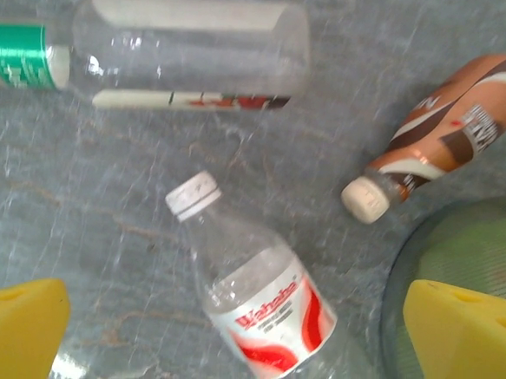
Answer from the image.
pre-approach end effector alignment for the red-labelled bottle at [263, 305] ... right 0.01 meters, down 0.08 meters
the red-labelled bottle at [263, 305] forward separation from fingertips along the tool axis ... 0.06 meters
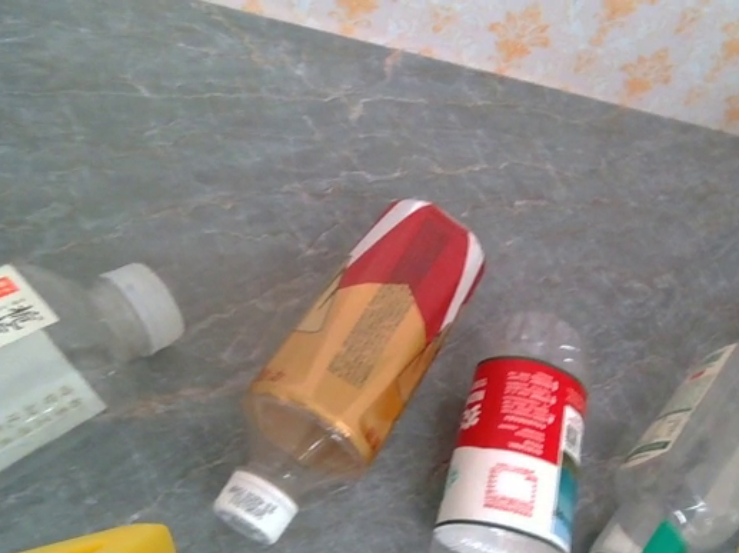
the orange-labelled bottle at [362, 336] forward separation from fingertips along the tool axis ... 0.16 meters
